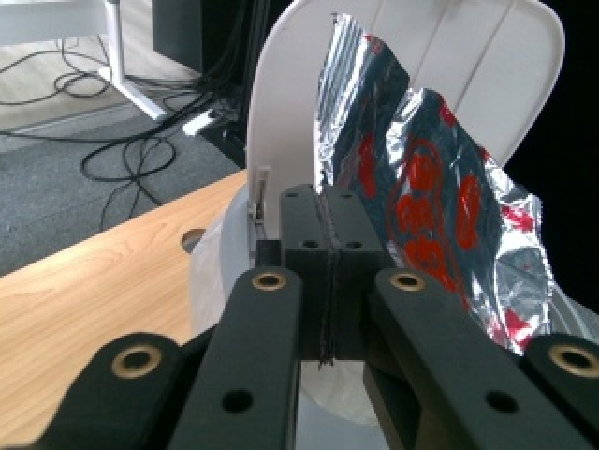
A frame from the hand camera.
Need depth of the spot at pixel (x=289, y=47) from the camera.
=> 17.2 cm
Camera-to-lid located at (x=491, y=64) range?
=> 20.8 cm
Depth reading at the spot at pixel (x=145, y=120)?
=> 175.9 cm
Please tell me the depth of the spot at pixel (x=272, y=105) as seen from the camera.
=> 18.8 cm
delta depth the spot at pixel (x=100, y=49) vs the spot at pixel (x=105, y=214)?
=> 72.6 cm
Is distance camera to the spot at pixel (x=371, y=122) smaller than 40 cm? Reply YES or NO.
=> YES
